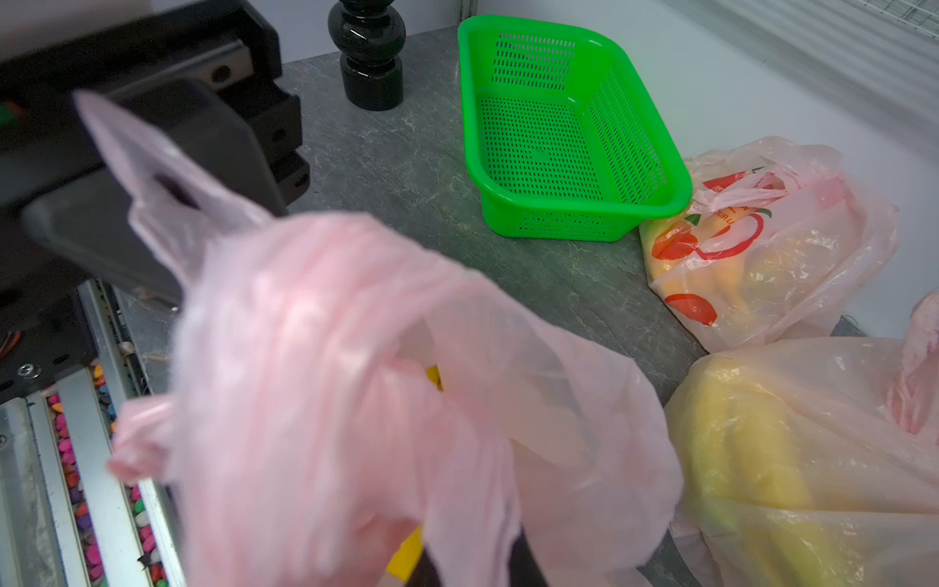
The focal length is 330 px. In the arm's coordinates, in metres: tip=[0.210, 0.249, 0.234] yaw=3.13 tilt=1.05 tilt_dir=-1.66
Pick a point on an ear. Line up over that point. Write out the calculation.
Ear: pixel (184, 209)
Spot straight below the gripper: (434, 500)
Offset right in the image ≈ -0.069 m
Offset up in the image ≈ 0.039 m
Image right, in the arm's axes = (cos(yaw), sin(yaw)) = (cos(3.13), sin(3.13)) = (-1.000, 0.012)
Image up, in the arm's axes = (-sin(yaw), cos(yaw)) = (-0.012, -1.000)
Move = offset right × image right + offset up × image up = -0.069 × (-1.000, 0.012) + 0.039 × (-0.012, -1.000) = (0.069, -0.040) m
Target = tip + move = (0.210, 0.249) + (0.069, -0.040) = (0.279, 0.209) m
Length of the move = √(0.069² + (-0.040)²) = 0.080 m
Lined up to begin with (within 0.02 m)? 0.080 ≥ 0.02, so no
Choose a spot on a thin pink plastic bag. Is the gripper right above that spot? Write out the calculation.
Thin pink plastic bag: pixel (758, 265)
Spot straight below the gripper: (434, 500)
Offset right in the image ≈ 0.300 m
Offset up in the image ≈ 0.186 m
Image right, in the arm's axes = (cos(yaw), sin(yaw)) = (cos(3.13), sin(3.13)) = (-1.000, 0.012)
Image up, in the arm's axes = (-sin(yaw), cos(yaw)) = (-0.012, -1.000)
Move = offset right × image right + offset up × image up = 0.300 × (-1.000, 0.012) + 0.186 × (-0.012, -1.000) = (-0.302, -0.182) m
Target = tip + move = (0.210, 0.249) + (-0.302, -0.182) = (-0.092, 0.067) m
Length of the move = √((-0.302)² + (-0.182)²) = 0.353 m
Lined up (within 0.02 m)? 0.353 ≥ 0.02, so no
